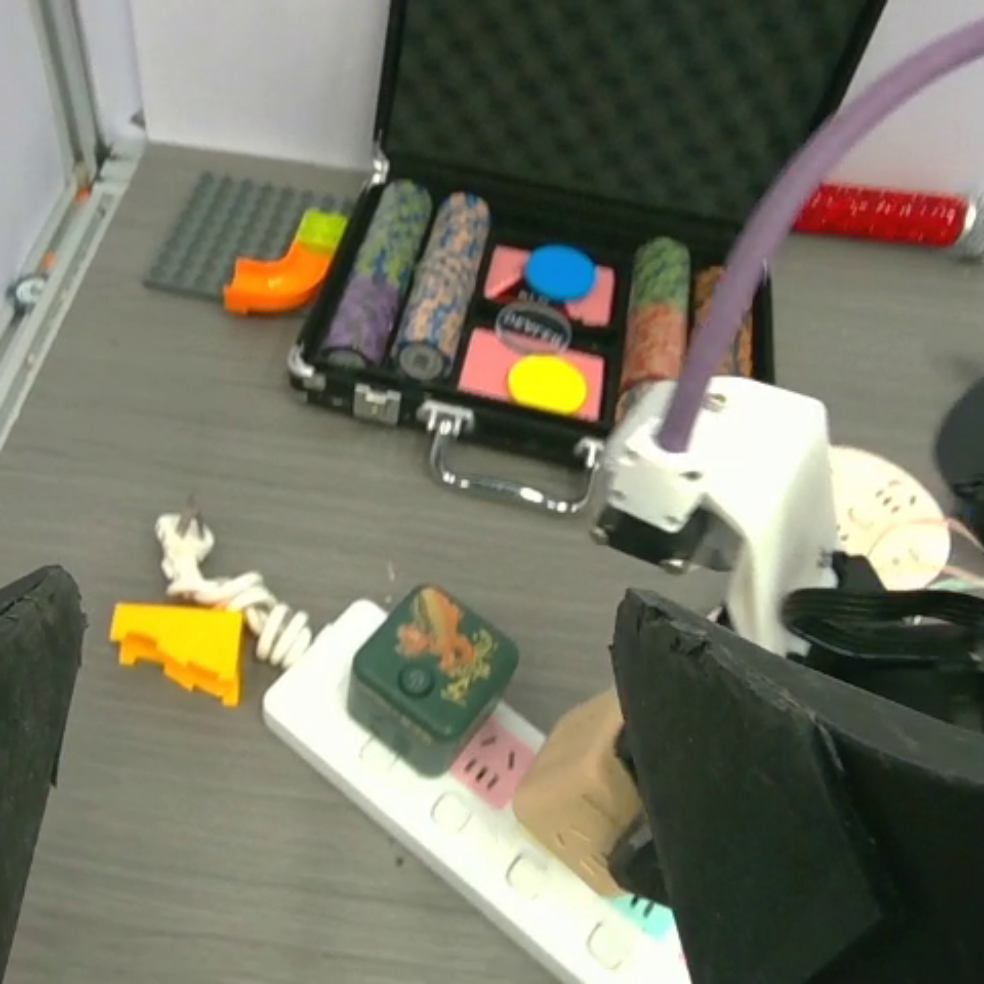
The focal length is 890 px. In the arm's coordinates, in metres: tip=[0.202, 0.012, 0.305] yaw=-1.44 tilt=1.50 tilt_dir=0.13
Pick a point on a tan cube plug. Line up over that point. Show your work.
Tan cube plug: pixel (575, 800)
Spot straight below the gripper: (316, 930)
Offset right in the image ≈ 0.093 m
Offset up in the image ≈ 0.027 m
Image right, in the arm's axes = (cos(yaw), sin(yaw)) = (cos(-1.44), sin(-1.44)) = (0.130, -0.991)
Image up, in the arm's axes = (-sin(yaw), cos(yaw)) = (0.991, 0.130)
Move = offset right × image right + offset up × image up = 0.093 × (0.130, -0.991) + 0.027 × (0.991, 0.130) = (0.039, -0.089) m
Goal = tip + move = (0.202, 0.012) + (0.039, -0.089) = (0.241, -0.077) m
Distance to move = √(0.039² + (-0.089)²) = 0.097 m
Lined up before the move (within 0.02 m)? 0.097 ≥ 0.02, so no
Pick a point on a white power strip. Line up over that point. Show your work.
White power strip: pixel (441, 814)
Spot straight below the gripper: (316, 930)
Offset right in the image ≈ 0.054 m
Offset up in the image ≈ 0.042 m
Image right, in the arm's axes = (cos(yaw), sin(yaw)) = (cos(-1.44), sin(-1.44)) = (0.130, -0.991)
Image up, in the arm's axes = (-sin(yaw), cos(yaw)) = (0.991, 0.130)
Move = offset right × image right + offset up × image up = 0.054 × (0.130, -0.991) + 0.042 × (0.991, 0.130) = (0.049, -0.048) m
Goal = tip + move = (0.202, 0.012) + (0.049, -0.048) = (0.251, -0.036) m
Distance to move = √(0.049² + (-0.048)²) = 0.069 m
Lined up before the move (within 0.02 m)? 0.069 ≥ 0.02, so no
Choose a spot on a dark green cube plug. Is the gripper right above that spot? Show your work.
Dark green cube plug: pixel (429, 675)
Spot straight below the gripper: (316, 930)
Offset right in the image ≈ 0.043 m
Offset up in the image ≈ 0.083 m
Image right, in the arm's axes = (cos(yaw), sin(yaw)) = (cos(-1.44), sin(-1.44)) = (0.130, -0.991)
Image up, in the arm's axes = (-sin(yaw), cos(yaw)) = (0.991, 0.130)
Move = offset right × image right + offset up × image up = 0.043 × (0.130, -0.991) + 0.083 × (0.991, 0.130) = (0.088, -0.032) m
Goal = tip + move = (0.202, 0.012) + (0.088, -0.032) = (0.290, -0.020) m
Distance to move = √(0.088² + (-0.032)²) = 0.094 m
Lined up (within 0.02 m)? 0.094 ≥ 0.02, so no
